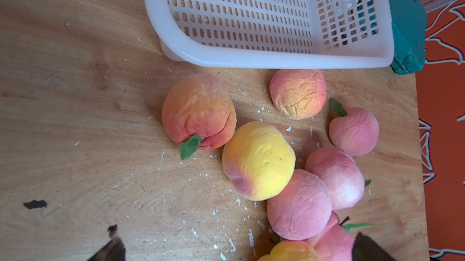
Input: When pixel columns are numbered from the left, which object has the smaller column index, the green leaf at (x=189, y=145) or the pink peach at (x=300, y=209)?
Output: the green leaf
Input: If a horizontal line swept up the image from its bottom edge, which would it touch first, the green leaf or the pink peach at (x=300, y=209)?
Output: the pink peach
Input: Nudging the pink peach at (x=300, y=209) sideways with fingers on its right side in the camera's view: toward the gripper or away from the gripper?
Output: toward the gripper
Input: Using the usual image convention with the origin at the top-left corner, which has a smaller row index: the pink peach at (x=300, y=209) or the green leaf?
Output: the green leaf
